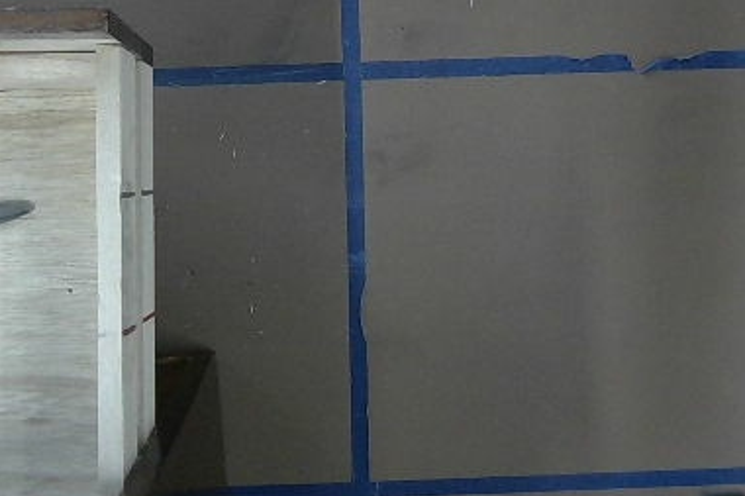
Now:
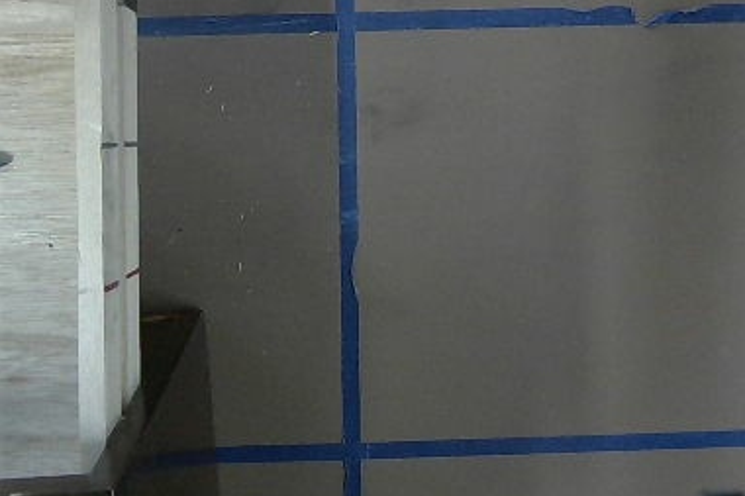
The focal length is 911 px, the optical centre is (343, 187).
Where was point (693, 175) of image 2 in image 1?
[691, 216]
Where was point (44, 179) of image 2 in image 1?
[64, 226]
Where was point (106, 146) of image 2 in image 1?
[125, 195]
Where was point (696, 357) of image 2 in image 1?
[699, 395]
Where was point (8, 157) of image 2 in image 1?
[30, 206]
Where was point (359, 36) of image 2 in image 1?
[366, 84]
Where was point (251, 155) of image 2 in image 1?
[262, 200]
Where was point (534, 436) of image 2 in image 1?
[541, 474]
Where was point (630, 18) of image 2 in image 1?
[626, 65]
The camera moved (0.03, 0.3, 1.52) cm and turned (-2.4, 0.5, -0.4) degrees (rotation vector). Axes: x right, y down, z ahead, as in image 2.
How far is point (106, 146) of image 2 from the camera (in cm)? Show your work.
Match in image 1: (125, 195)
Lens distortion: small
With the camera's turn undone = (125, 195) rotated by (2.4, -0.5, 0.4) degrees = (117, 155)
Shift in x = 117 - 106 = 11 px
Pixels from centre = 117 - 343 = -226 px
Depth = (focal length · move right - pixels from centre · move ahead) / shift = (911 · 0.03 - (-226) · 1.52) / 11 = (27.33 - (-343.52)) / 11 = 370.85 / 11 = 33.7 cm
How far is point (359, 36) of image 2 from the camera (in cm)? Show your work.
Match in image 1: (366, 84)
Lens distortion: small
With the camera's turn undone = (366, 84) rotated by (2.4, -0.5, 0.4) degrees = (359, 45)
Shift in y = 45 - 36 = 9 px, too small to triangulate
Depth by eye ≈ 47.9 cm
